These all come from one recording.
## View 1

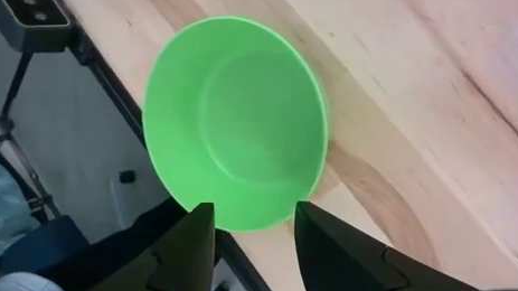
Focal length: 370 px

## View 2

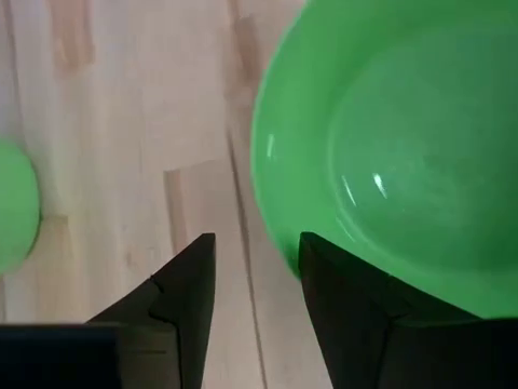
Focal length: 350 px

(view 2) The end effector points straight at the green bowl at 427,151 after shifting 6.1 cm right and 2.5 cm up.
